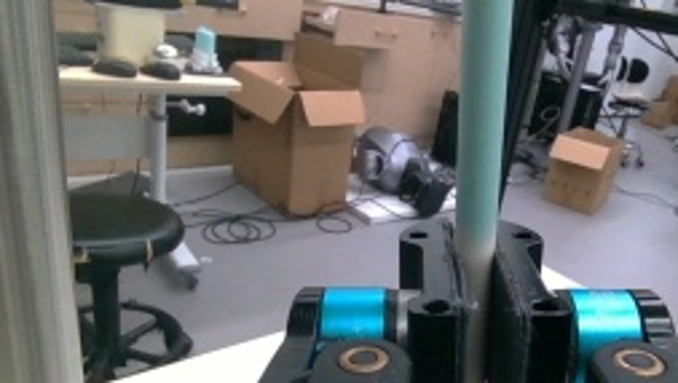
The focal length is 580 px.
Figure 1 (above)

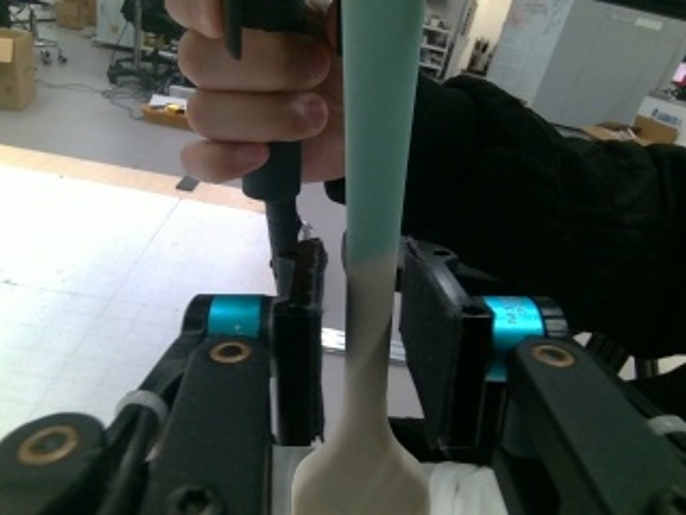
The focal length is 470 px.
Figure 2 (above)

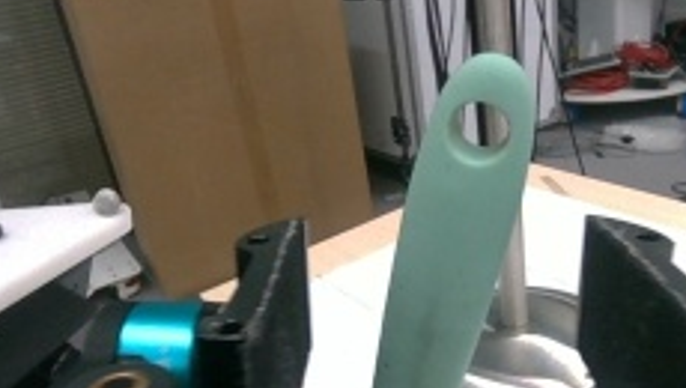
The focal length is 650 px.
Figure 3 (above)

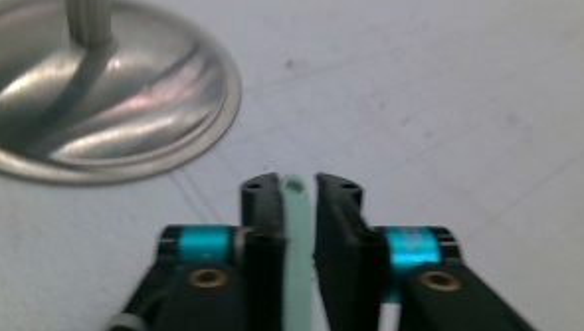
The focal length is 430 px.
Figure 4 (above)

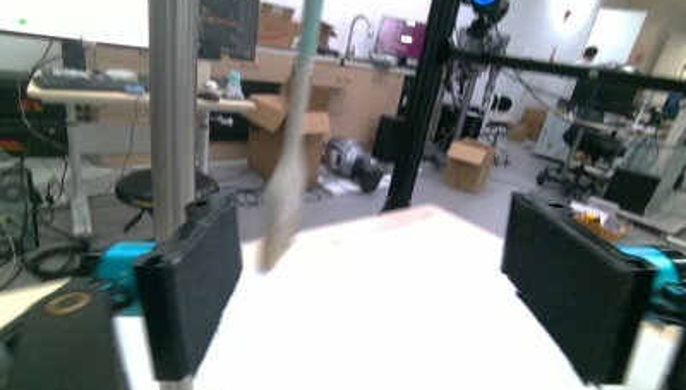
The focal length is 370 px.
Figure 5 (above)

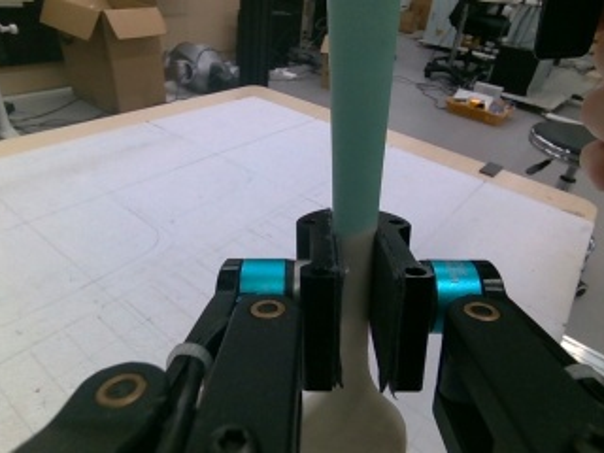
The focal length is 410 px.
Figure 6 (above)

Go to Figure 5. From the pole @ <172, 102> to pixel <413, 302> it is 1.4 ft.
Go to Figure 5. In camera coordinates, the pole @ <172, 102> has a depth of 0.5 ft.
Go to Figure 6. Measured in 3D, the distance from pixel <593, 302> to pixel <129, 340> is 5.0 ft.
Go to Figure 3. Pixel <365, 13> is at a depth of 7.4 ft.
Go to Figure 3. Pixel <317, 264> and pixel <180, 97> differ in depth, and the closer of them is pixel <317, 264>.
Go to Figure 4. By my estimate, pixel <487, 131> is 0.9 ft from the camera.
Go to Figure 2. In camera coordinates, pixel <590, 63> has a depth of 12.6 ft.
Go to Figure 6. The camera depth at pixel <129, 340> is 0.8 ft.
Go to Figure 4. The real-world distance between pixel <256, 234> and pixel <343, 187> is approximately 0.1 ft.
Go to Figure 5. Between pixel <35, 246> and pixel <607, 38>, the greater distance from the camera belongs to pixel <607, 38>.
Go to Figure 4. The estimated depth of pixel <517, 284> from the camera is 0.6 ft.
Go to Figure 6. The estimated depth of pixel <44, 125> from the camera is 6.7 ft.
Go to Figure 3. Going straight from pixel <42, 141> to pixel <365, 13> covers 4.1 ft.
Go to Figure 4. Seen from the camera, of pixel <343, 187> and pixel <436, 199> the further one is pixel <436, 199>.
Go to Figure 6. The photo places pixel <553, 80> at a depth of 12.1 ft.
